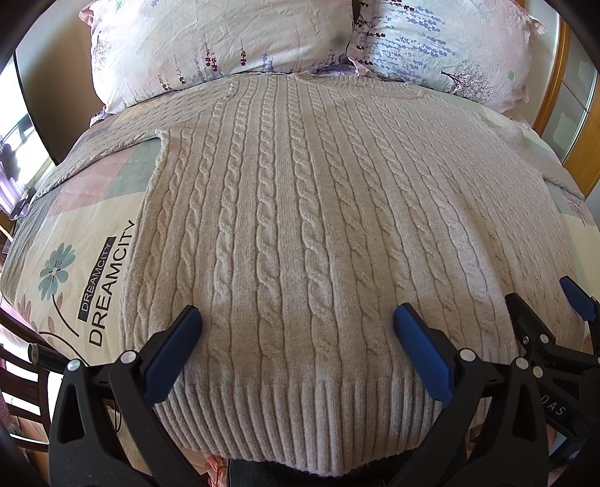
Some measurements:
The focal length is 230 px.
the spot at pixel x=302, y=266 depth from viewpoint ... 12.4 cm
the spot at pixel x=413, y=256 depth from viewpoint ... 12.9 cm
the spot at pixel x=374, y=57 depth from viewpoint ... 32.2 cm
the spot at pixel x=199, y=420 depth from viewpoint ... 7.9 cm
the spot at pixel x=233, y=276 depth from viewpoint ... 12.2 cm
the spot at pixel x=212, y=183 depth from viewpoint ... 16.4 cm
